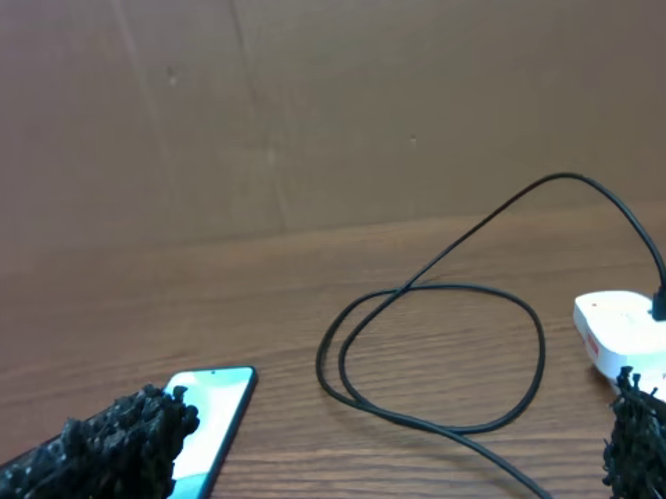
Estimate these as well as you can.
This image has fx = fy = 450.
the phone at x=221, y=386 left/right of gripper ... left
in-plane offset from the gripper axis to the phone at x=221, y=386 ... left: 0.148 metres, then down: 0.184 metres
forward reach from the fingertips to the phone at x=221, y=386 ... 0.213 metres
